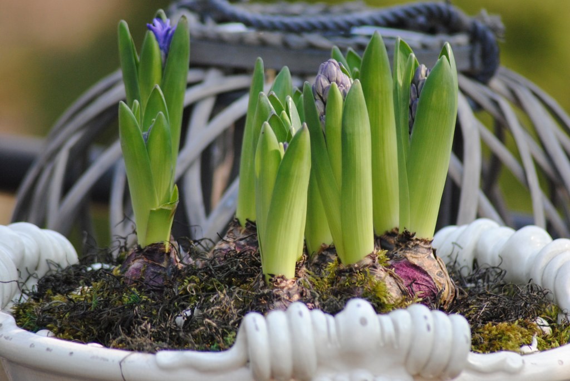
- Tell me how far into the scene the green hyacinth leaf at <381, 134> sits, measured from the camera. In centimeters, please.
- 49.7 centimeters
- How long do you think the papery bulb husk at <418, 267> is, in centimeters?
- 5.2 centimeters
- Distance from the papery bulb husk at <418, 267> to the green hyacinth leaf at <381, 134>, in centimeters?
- 7.6 centimeters
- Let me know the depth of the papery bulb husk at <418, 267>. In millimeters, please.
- 502 millimeters
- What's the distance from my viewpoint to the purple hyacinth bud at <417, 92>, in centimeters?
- 51.0 centimeters
